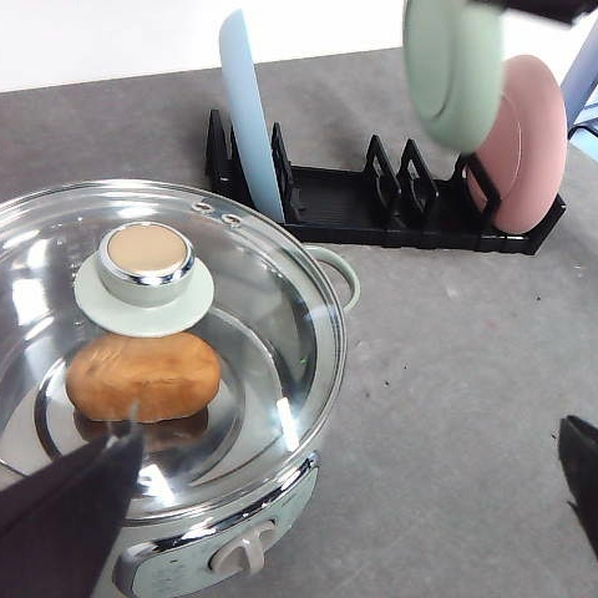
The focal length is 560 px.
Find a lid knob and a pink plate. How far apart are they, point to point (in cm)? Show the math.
Lid knob: at (145, 264), depth ≈ 28.9 cm
Pink plate: at (528, 142), depth ≈ 58.0 cm
Difference across the image ≈ 31.7 cm
Depth difference = 58.0 − 28.9 = 29.1 cm
Distance = √(difference across the image² + depth difference²) = √(31.7² + 29.1²) = 43.0 cm
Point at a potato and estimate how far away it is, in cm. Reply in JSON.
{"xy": [143, 375], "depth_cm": 35.6}
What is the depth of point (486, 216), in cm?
67.3
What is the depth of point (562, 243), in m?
0.761
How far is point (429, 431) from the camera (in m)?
0.500
